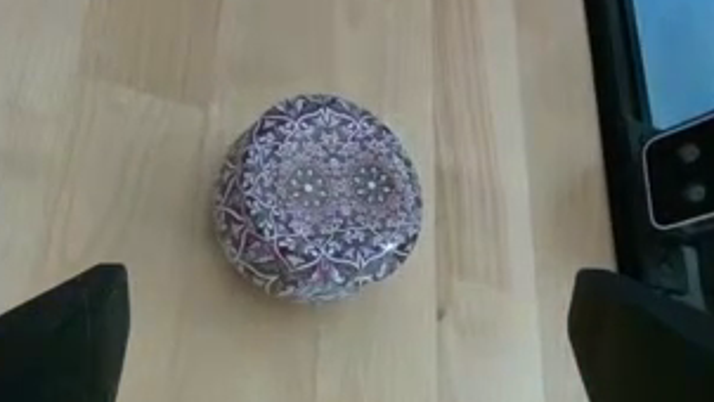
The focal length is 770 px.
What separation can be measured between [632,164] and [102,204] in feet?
0.792

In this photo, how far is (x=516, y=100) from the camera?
1.149 ft

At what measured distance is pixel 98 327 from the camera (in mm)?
90

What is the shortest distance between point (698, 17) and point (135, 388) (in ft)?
6.682

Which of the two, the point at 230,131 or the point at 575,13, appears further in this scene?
the point at 575,13

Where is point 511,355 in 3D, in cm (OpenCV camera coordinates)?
(5.7, 5.8, 29.9)

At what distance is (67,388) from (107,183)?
16.7 cm

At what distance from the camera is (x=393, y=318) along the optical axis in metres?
0.278

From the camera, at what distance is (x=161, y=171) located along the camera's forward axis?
251 millimetres

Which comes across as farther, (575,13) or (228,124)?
(575,13)

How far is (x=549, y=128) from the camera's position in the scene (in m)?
0.355

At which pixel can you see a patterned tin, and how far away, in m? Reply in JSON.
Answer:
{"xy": [320, 197], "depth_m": 0.231}

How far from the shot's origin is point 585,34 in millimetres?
392

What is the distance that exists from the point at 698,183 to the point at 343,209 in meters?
0.175

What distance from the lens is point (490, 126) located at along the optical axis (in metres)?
0.336

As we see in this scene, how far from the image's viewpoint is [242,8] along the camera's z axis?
29.1 cm

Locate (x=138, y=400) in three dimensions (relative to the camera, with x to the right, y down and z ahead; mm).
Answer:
(-65, 59, 223)

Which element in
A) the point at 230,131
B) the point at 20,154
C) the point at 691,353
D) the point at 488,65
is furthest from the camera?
the point at 488,65
